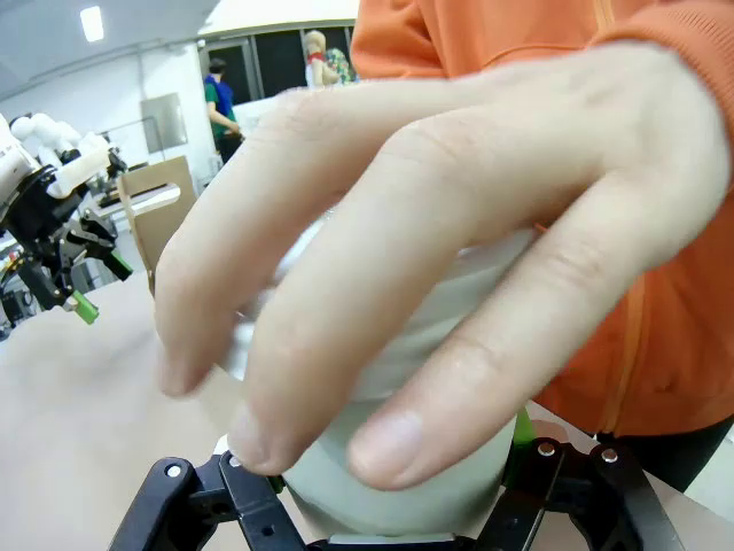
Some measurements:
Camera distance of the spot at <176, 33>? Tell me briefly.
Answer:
Close to 452.4 cm.
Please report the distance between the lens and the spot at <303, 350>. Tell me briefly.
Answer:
I'd estimate 6.3 cm.
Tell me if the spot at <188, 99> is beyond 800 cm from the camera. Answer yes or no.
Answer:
no
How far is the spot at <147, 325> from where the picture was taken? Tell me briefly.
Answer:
56.6 cm.
